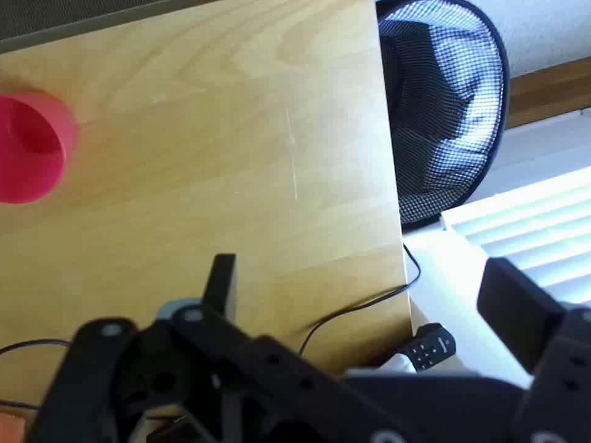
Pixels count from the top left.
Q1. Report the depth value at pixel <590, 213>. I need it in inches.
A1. 28.7

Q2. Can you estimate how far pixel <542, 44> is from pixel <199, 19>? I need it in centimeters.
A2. 114.6

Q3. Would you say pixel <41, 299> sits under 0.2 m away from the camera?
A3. No.

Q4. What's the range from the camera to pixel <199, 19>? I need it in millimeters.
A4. 367

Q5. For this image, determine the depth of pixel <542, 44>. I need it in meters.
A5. 1.210

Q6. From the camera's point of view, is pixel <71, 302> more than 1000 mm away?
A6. No.

